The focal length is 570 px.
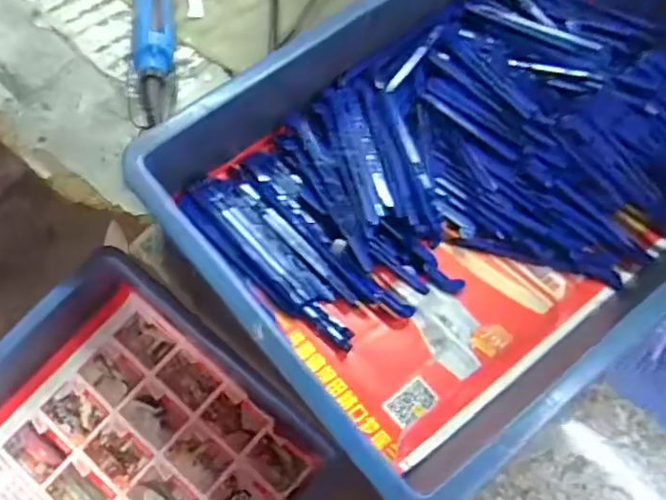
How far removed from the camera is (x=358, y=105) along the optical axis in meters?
0.459

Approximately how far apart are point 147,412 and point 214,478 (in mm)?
89

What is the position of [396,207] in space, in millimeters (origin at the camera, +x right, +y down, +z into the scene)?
(41, -28, 425)

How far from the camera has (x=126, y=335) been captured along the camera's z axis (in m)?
0.545

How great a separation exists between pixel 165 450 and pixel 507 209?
36.2cm

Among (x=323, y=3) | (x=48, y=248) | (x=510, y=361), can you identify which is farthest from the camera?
(x=48, y=248)

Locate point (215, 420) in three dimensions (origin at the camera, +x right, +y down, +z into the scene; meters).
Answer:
(-0.116, 0.167, 0.526)

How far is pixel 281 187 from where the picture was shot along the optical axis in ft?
1.430

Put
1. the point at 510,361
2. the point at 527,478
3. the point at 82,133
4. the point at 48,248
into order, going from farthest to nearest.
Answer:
the point at 48,248 > the point at 82,133 > the point at 510,361 > the point at 527,478

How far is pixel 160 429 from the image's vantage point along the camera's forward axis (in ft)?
1.667

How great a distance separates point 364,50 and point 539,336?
251mm

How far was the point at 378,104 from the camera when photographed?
46.3cm

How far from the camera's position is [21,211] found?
3.365 ft

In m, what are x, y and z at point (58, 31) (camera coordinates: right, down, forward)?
(-0.244, -0.190, 0.490)

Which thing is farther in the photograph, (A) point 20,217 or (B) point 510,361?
(A) point 20,217

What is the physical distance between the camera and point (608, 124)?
487 mm

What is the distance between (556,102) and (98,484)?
501mm

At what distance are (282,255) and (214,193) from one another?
2.75 inches

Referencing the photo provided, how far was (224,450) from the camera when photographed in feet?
1.674

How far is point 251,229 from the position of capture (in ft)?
1.368

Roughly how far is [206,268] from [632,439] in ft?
0.956

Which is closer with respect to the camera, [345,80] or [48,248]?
[345,80]
